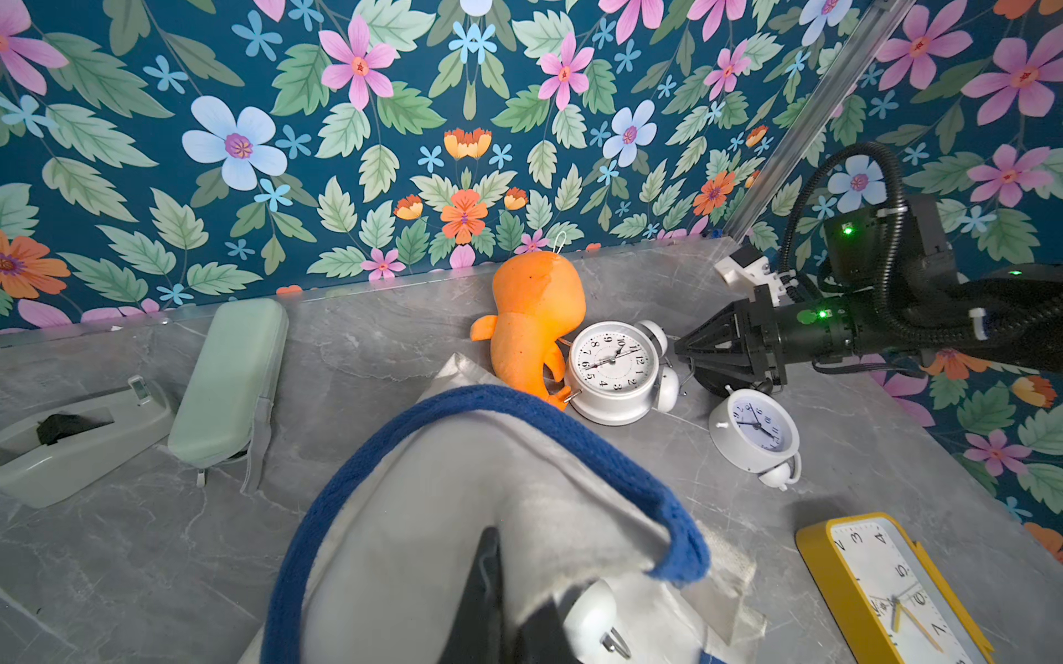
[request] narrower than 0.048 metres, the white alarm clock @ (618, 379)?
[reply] No
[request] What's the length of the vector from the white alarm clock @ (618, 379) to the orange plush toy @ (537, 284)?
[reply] 0.142 metres
